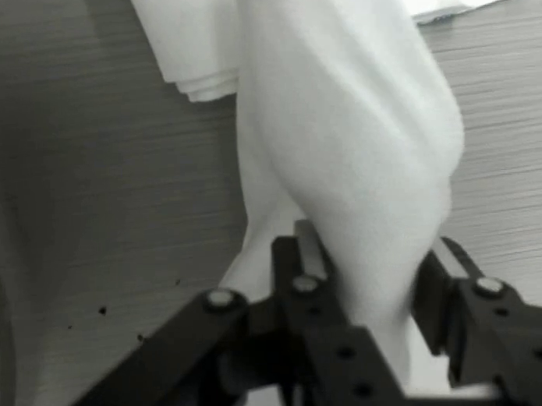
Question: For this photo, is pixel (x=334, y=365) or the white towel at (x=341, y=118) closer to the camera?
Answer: Pixel (x=334, y=365)

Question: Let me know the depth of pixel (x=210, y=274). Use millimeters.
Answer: 275 mm

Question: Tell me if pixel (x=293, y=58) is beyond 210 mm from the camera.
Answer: No

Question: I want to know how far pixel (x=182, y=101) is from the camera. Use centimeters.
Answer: 24.4 cm

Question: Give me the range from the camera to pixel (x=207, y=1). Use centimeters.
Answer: 21.5 cm

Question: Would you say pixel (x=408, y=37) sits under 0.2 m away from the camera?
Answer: Yes

